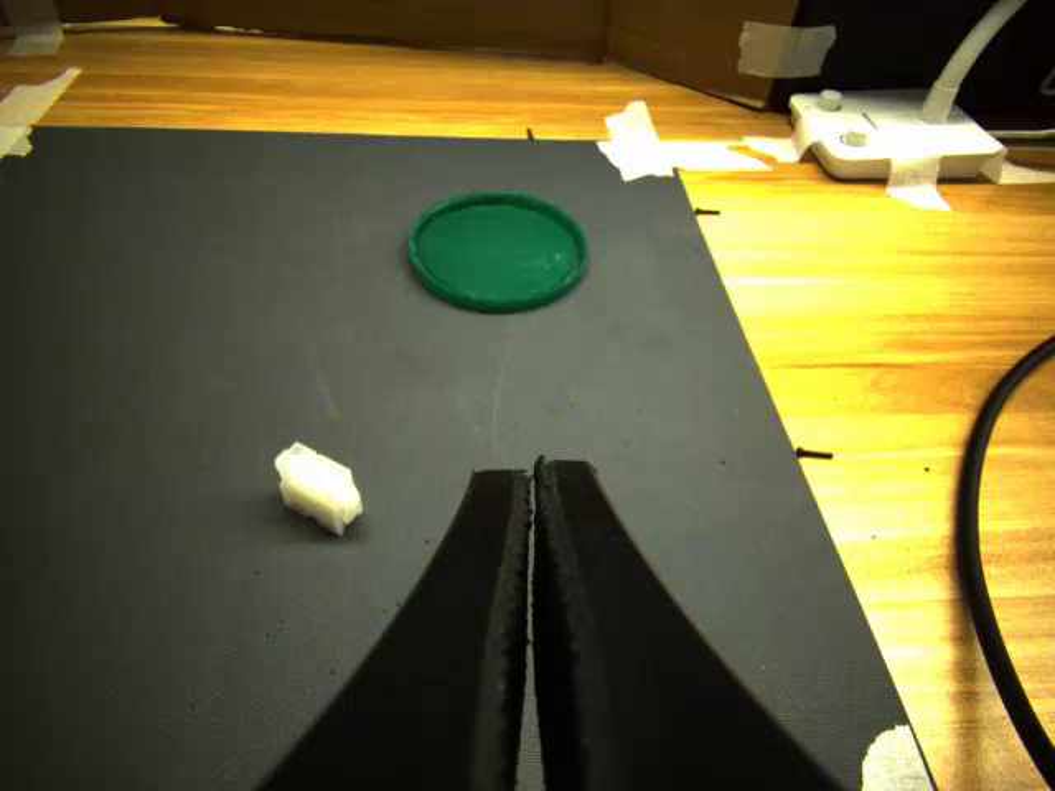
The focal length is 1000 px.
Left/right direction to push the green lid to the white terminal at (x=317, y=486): left.
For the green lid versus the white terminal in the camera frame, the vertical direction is up.
